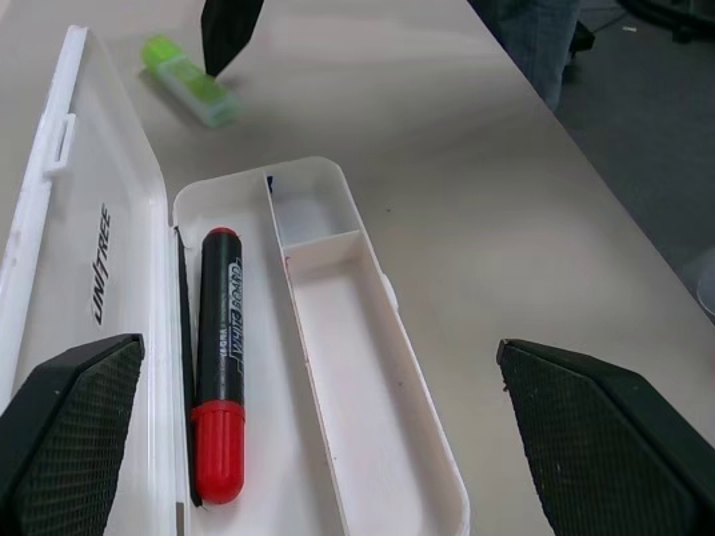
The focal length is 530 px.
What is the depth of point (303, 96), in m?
0.277
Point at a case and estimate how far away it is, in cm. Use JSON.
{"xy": [351, 506], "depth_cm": 14.7}
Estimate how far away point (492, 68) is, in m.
0.275
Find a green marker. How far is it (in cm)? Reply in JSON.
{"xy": [186, 80], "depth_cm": 28.7}
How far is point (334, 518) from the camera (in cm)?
14.5
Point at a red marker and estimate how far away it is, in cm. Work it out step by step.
Position in the image: (218, 414)
Edges: (198, 366), (242, 366)
Span in the image = 242 - 198 = 44 px
True span ~ 1.4 cm
Distance from the camera = focal length * true span / span in the image = 530 * 1.4 / 44 = 16.9 cm
